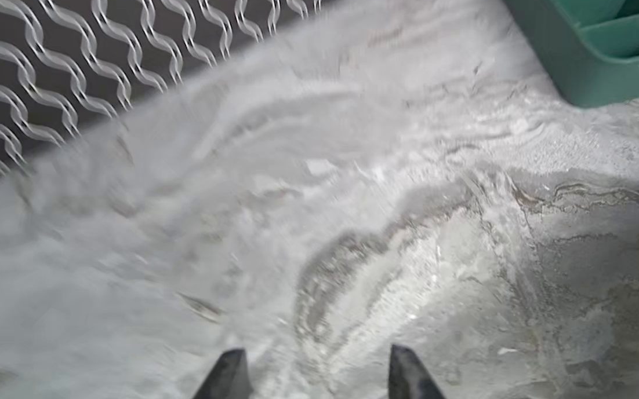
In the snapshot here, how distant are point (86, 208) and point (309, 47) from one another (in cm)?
35.0

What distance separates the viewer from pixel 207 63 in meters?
0.581

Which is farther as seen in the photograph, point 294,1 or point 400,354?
point 294,1

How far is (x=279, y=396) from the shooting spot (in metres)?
0.364

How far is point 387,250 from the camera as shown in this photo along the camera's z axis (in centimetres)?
40.2

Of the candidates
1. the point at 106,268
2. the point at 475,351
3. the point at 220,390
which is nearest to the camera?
the point at 220,390

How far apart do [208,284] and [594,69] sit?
0.439 metres

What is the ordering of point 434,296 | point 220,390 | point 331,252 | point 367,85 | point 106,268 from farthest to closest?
point 367,85, point 106,268, point 331,252, point 434,296, point 220,390

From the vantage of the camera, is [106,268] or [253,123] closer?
[106,268]

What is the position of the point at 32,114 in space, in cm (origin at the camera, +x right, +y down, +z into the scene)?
(-38.7, -10.8, 51.8)

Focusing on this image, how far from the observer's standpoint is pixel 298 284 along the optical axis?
1.318ft

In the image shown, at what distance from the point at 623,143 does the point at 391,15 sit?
1.057 feet

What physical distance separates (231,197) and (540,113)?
36.7 centimetres

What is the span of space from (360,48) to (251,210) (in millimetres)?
259

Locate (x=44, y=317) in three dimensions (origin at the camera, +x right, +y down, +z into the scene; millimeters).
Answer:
(-291, 114, 429)

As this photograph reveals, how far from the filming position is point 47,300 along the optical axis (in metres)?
0.438

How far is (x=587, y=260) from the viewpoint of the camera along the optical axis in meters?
0.369

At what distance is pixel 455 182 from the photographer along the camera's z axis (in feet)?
1.381

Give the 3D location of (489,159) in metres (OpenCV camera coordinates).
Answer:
(0.186, -0.043, 0.426)

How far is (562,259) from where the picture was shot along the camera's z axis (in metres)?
0.372

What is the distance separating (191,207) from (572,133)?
43.6cm

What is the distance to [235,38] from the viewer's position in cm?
57.1

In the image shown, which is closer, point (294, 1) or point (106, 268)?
point (106, 268)
